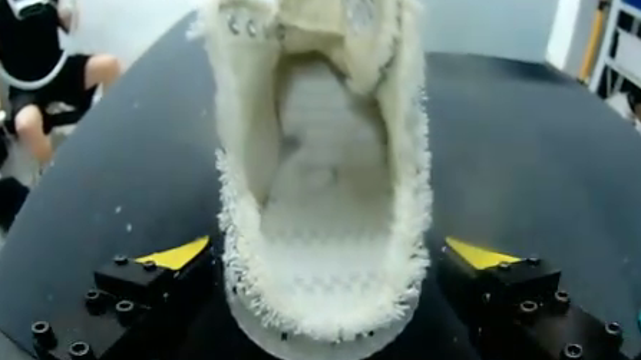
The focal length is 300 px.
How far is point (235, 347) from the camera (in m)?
0.091
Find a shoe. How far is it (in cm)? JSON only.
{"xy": [323, 158], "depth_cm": 16.8}
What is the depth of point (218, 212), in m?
0.147
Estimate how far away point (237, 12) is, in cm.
13.2
